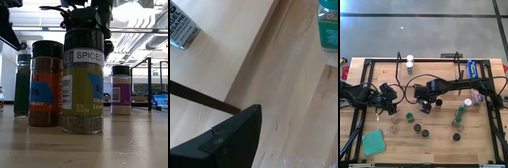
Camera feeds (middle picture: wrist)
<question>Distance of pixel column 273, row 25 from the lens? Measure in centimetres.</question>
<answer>32.6 centimetres</answer>
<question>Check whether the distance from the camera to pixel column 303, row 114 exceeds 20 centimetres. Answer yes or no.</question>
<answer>Yes</answer>
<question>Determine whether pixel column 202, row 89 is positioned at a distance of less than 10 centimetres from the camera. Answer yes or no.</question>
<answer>No</answer>
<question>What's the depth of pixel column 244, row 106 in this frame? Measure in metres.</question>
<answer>0.298 metres</answer>
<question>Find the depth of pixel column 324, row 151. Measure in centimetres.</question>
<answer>23.7 centimetres</answer>
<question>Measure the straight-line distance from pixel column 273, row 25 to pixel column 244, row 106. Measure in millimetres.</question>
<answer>136 millimetres</answer>
